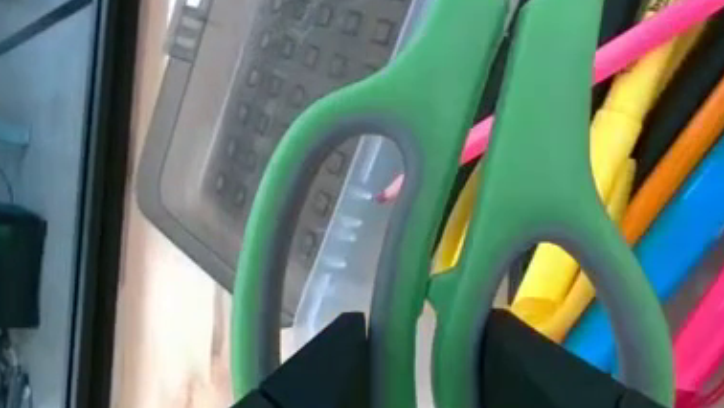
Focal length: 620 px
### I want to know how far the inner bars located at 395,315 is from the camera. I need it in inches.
3.9

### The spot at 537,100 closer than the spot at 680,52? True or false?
True

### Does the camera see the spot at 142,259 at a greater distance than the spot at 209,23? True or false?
True

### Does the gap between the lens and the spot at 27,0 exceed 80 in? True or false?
True

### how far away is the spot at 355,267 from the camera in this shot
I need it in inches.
7.8

